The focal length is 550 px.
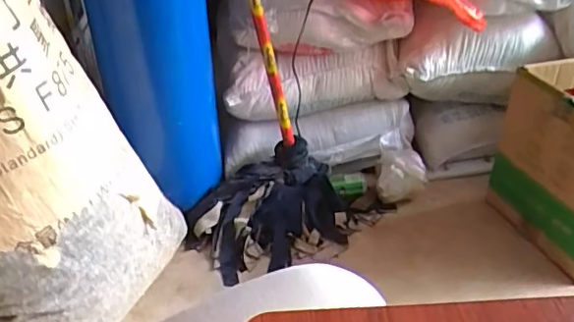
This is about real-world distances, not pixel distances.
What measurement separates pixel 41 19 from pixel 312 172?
646mm

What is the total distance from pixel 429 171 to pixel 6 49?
95.3cm

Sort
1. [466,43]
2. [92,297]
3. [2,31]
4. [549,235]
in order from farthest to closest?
[466,43]
[549,235]
[92,297]
[2,31]

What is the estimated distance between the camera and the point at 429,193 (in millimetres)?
1238

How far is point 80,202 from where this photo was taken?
79.8cm

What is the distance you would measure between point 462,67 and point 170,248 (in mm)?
743

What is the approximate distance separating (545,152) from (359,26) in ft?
1.488

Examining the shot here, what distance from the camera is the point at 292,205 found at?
3.907 ft

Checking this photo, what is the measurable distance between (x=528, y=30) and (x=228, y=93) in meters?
0.700

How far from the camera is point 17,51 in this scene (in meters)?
0.695

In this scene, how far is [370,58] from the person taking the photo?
129.0 cm

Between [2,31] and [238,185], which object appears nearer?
[2,31]

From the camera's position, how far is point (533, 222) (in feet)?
3.710

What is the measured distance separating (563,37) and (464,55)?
257mm

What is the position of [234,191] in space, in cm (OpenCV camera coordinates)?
(-11.3, 6.6, 118.1)

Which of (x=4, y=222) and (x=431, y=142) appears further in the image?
(x=431, y=142)

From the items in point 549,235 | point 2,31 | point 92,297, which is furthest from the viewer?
point 549,235

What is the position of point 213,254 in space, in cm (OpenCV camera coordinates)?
(-15.1, 19.4, 113.9)

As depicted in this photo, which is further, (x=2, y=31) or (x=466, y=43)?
(x=466, y=43)

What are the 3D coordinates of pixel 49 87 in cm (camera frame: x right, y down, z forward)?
(-31.7, -9.8, 73.8)

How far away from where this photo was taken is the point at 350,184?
4.048ft

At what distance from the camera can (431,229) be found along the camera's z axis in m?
1.182

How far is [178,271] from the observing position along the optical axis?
44.34 inches
